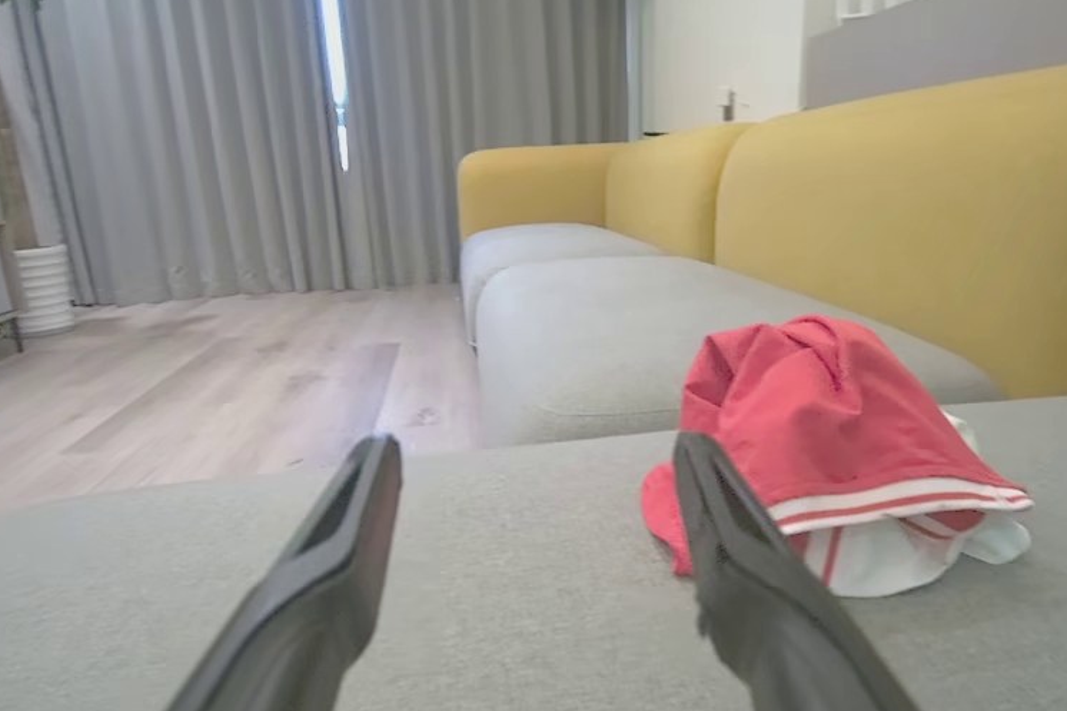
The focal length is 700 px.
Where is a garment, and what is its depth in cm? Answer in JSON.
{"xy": [878, 488], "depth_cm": 31.1}
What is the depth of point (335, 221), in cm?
370.7
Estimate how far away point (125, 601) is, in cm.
35.1
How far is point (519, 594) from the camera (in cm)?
33.1
